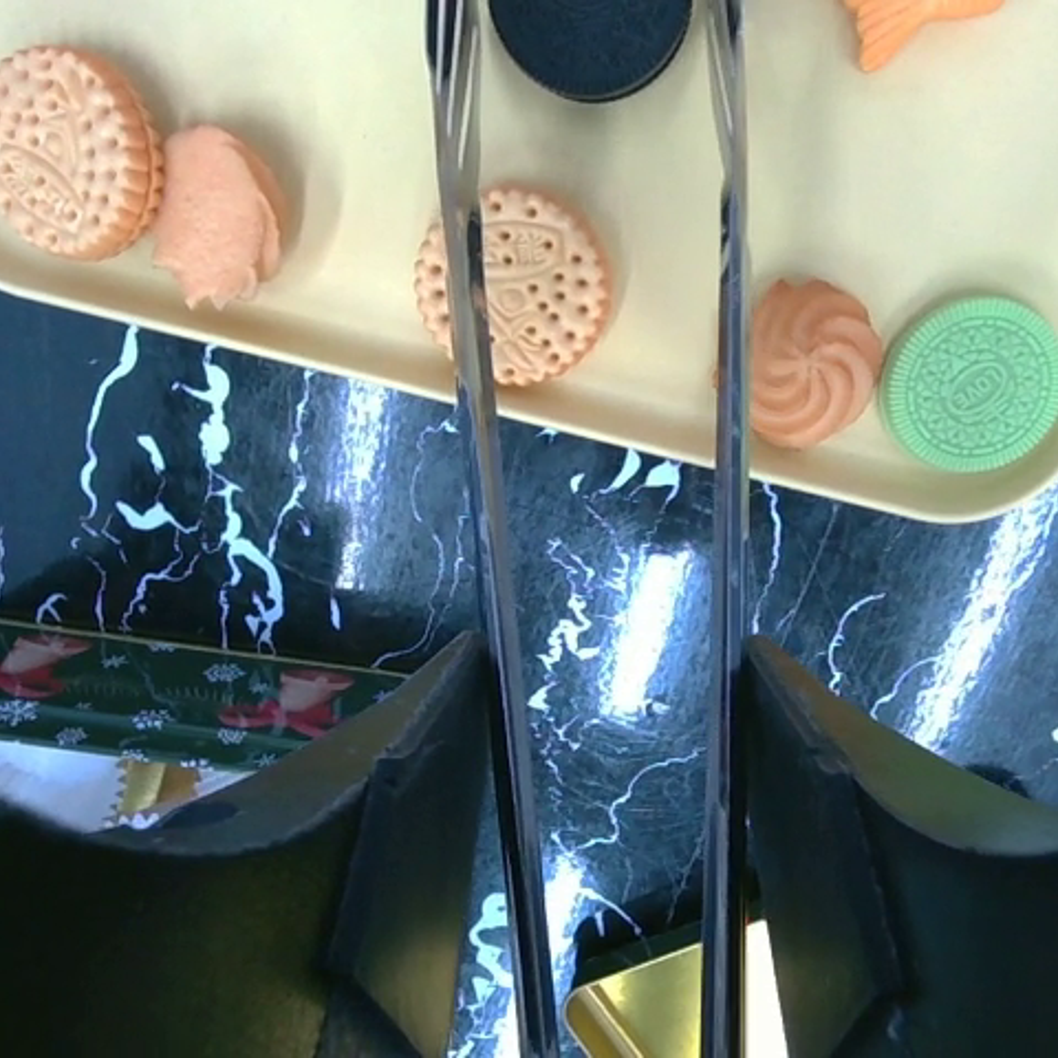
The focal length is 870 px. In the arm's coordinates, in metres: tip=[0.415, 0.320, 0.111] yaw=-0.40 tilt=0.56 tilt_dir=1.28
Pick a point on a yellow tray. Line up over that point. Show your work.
Yellow tray: pixel (327, 89)
Going straight down, the gripper lands at: (639, 500)
Gap right in the image ≈ -0.074 m
Gap up in the image ≈ 0.105 m
Image right, in the arm's axes = (cos(yaw), sin(yaw)) = (cos(-0.40), sin(-0.40)) = (0.921, -0.389)
Image up, in the arm's axes = (-sin(yaw), cos(yaw)) = (0.389, 0.921)
Move = gap right * image right + gap up * image up = -0.074 * (0.921, -0.389) + 0.105 * (0.389, 0.921) = (-0.027, 0.125) m
New position = tip + move = (0.415, 0.320) + (-0.027, 0.125) = (0.388, 0.445) m
Distance to move = sqrt((-0.027)^2 + 0.125^2) = 0.128 m
Lined up before the move (within 0.02 m)? 0.128 >= 0.02, so no
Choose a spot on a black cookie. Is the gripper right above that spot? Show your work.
Black cookie: pixel (591, 36)
Going straight down, the gripper lands at: (639, 500)
Gap right in the image ≈ -0.009 m
Gap up in the image ≈ 0.112 m
Image right, in the arm's axes = (cos(yaw), sin(yaw)) = (cos(-0.40), sin(-0.40)) = (0.921, -0.389)
Image up, in the arm's axes = (-sin(yaw), cos(yaw)) = (0.389, 0.921)
Move = gap right * image right + gap up * image up = -0.009 * (0.921, -0.389) + 0.112 * (0.389, 0.921) = (0.035, 0.107) m
New position = tip + move = (0.415, 0.320) + (0.035, 0.107) = (0.450, 0.427) m
Distance to move = sqrt(0.035^2 + 0.107^2) = 0.113 m
Lined up (within 0.02 m)? 0.113 >= 0.02, so no
